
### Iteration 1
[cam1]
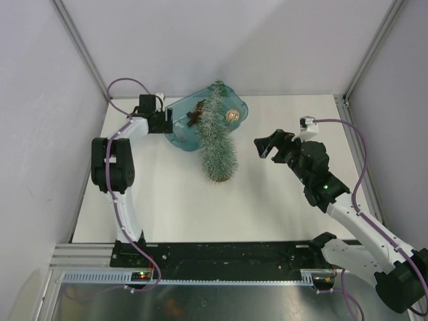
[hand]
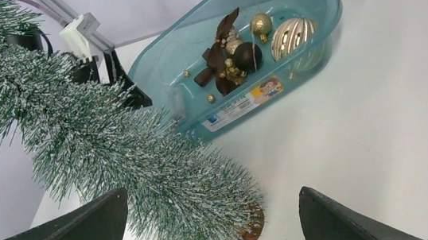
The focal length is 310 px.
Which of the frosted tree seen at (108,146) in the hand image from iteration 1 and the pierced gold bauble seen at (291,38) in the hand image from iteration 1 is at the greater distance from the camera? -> My answer is the pierced gold bauble.

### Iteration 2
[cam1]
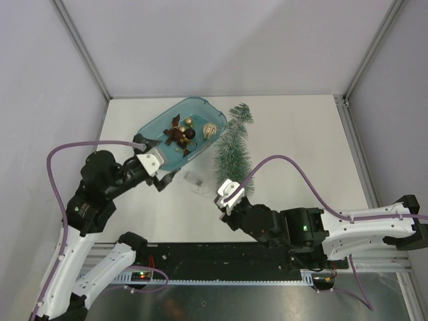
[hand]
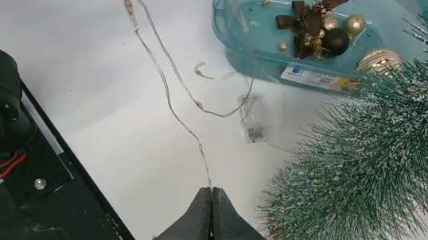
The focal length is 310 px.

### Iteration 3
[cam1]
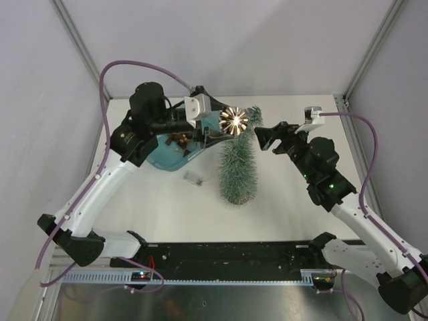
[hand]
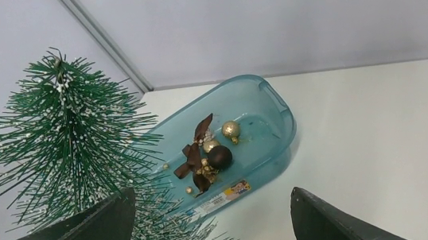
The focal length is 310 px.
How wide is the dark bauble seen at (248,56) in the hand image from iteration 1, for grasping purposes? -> Close to 4.7 cm.
